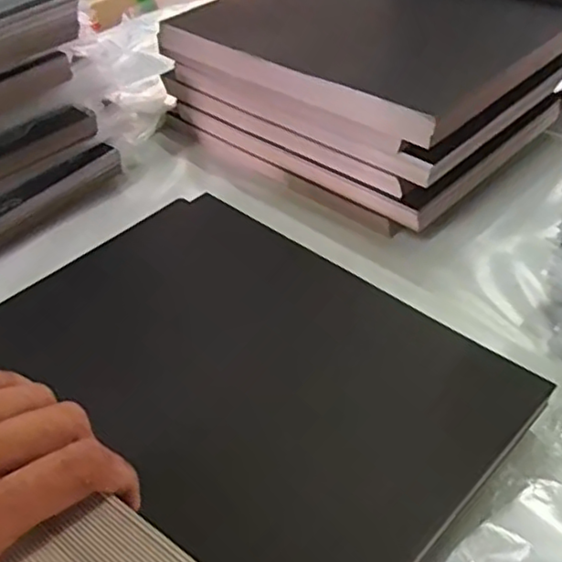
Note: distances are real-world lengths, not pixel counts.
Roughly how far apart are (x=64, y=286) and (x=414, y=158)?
0.498 metres

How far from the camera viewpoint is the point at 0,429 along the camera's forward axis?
228 millimetres

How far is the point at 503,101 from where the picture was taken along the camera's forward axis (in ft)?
2.858

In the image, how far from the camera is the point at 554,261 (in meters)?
0.793

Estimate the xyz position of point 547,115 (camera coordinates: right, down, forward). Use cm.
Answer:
(42.6, -26.7, 105.0)

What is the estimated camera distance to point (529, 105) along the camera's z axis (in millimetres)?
969

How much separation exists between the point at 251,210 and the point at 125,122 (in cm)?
26.0

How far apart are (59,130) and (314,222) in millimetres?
407

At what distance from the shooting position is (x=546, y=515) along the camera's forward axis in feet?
1.913

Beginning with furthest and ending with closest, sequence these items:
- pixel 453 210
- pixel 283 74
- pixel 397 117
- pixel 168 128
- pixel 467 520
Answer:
pixel 168 128 → pixel 453 210 → pixel 283 74 → pixel 397 117 → pixel 467 520

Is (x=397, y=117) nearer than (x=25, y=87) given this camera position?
Yes

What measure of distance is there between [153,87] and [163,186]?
1.290 ft

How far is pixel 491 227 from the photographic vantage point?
0.938 m

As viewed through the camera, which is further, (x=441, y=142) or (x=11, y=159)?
(x=11, y=159)

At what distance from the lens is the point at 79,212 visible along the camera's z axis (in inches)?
39.03

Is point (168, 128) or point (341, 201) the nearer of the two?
point (341, 201)

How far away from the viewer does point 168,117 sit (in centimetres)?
119.1

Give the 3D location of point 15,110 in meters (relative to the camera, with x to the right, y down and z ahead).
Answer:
(-0.392, -0.252, 0.915)

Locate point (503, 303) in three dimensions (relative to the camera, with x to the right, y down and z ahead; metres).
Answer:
(0.279, 0.027, 0.835)

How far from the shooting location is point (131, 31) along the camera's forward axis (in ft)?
5.122

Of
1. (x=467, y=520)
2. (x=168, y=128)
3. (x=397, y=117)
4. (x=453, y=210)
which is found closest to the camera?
(x=467, y=520)

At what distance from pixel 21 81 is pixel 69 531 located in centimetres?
82.4

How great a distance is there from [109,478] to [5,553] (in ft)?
0.129
